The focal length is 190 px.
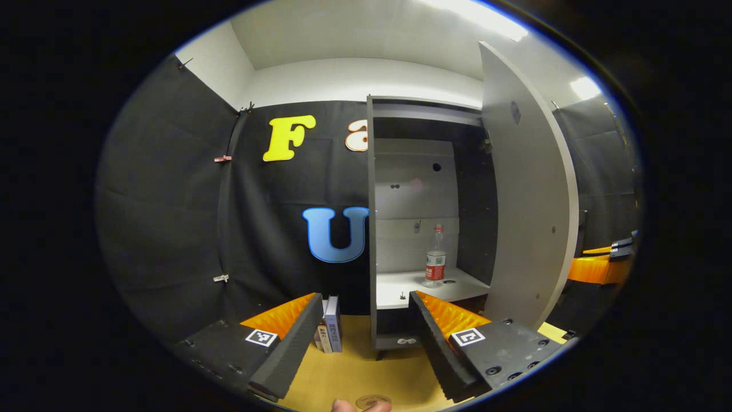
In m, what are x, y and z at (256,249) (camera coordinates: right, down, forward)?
(-0.565, 0.247, 0.822)

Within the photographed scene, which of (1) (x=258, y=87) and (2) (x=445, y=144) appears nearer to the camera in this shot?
(2) (x=445, y=144)

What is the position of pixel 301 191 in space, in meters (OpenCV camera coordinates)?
(-0.311, -0.091, 0.864)

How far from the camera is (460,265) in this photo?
0.67 metres

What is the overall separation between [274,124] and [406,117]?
2.619 feet

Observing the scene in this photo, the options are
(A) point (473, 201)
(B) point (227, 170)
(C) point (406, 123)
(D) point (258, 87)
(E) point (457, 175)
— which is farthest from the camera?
(D) point (258, 87)

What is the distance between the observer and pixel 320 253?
0.85 m

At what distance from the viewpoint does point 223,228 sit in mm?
752

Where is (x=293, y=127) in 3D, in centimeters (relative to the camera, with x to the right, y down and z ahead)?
(-40.0, -51.8, 88.6)

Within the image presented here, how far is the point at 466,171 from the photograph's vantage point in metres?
0.62

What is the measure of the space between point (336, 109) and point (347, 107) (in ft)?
0.22

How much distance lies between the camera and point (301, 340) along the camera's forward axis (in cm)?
8.2

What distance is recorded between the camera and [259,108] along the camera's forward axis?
84.7 centimetres

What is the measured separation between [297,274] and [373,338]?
0.56 metres

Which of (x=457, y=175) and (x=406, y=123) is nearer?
(x=406, y=123)

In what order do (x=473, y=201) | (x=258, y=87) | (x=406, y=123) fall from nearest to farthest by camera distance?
(x=406, y=123) → (x=473, y=201) → (x=258, y=87)

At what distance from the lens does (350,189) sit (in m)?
0.88

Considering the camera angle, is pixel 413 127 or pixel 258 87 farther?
pixel 258 87

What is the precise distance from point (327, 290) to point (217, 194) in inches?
32.31

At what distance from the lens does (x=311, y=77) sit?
922mm

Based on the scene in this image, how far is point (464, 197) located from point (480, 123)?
336mm

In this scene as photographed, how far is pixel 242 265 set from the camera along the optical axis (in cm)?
79.1

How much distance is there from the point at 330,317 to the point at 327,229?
47.7 cm
